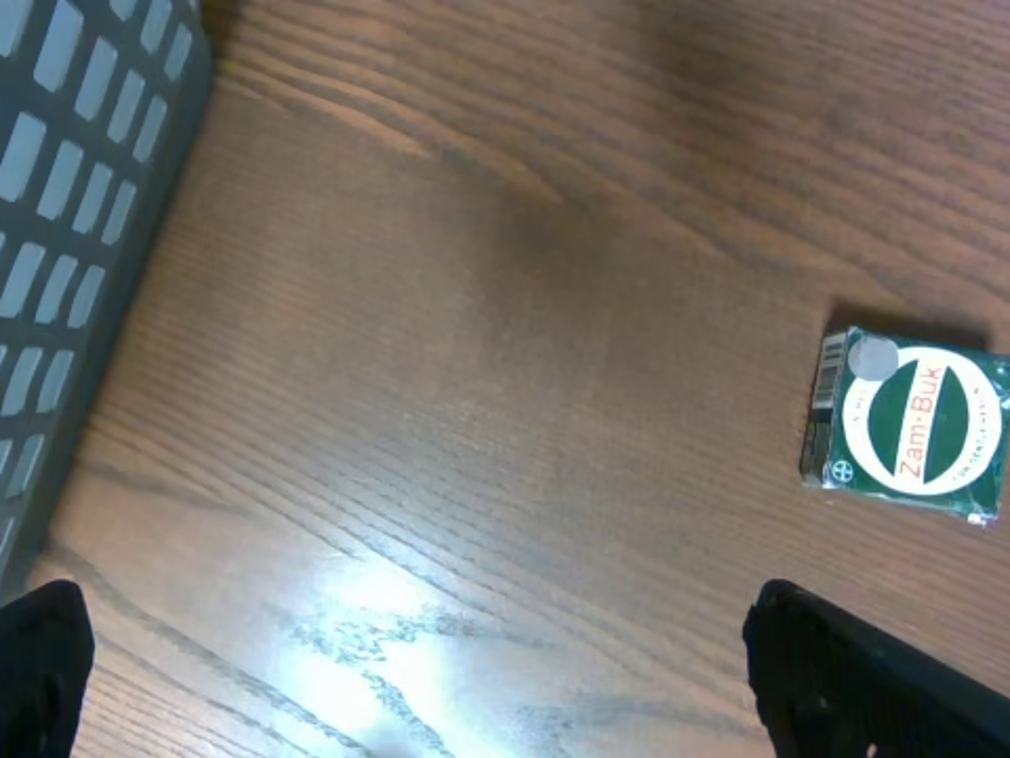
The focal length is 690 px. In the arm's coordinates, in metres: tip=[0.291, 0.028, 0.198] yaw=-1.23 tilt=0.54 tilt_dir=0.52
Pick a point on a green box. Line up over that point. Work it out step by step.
Green box: at (914, 399)
Where the gripper would land: (458, 495)
Error right in the picture: about 0.174 m
Error up in the picture: about 0.042 m
Picture right, in the arm's axes = (cos(yaw), sin(yaw)) = (cos(-1.23), sin(-1.23)) = (0.334, -0.942)
Picture up, in the arm's axes = (-sin(yaw), cos(yaw)) = (0.942, 0.334)
Move = error right * picture right + error up * picture up = 0.174 * (0.334, -0.942) + 0.042 * (0.942, 0.334) = (0.098, -0.150) m
Goal = tip + move = (0.291, 0.028) + (0.098, -0.150) = (0.389, -0.122) m
Distance to move = sqrt(0.098^2 + (-0.150)^2) = 0.179 m
Lined up before moving (within 0.02 m)? 0.179 >= 0.02, so no
